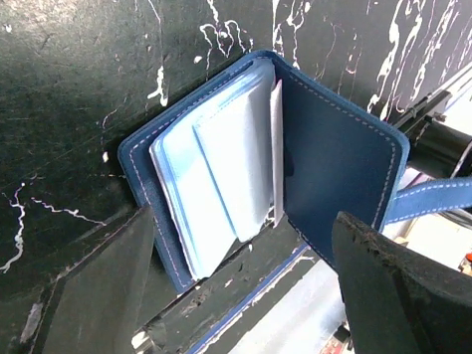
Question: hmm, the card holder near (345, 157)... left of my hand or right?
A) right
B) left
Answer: A

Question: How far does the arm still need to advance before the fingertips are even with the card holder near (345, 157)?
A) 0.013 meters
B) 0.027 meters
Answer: B

